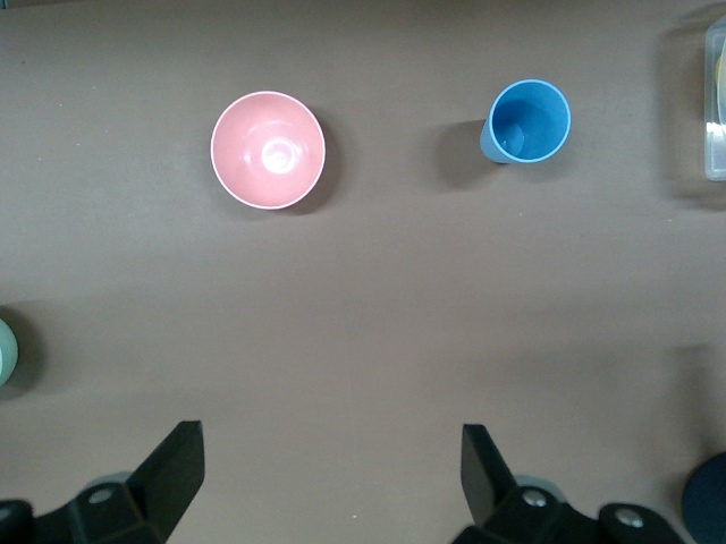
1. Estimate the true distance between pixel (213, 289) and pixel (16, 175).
30.3cm
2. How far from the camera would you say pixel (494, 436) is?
59.3cm
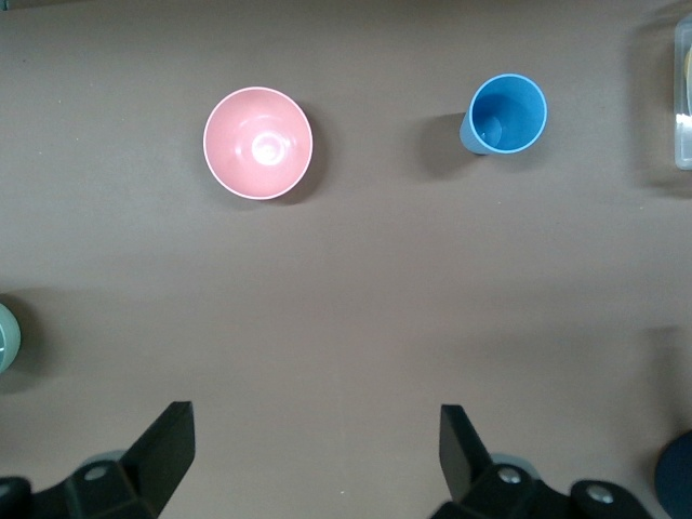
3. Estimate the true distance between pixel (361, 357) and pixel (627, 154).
44.7cm
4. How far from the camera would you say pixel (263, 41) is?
54.7cm
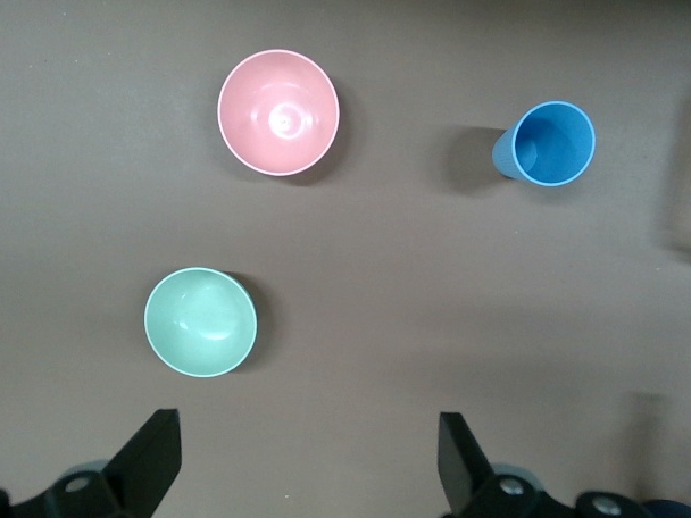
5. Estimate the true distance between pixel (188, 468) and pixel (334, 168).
45.6cm
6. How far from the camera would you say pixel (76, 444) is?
60.1cm
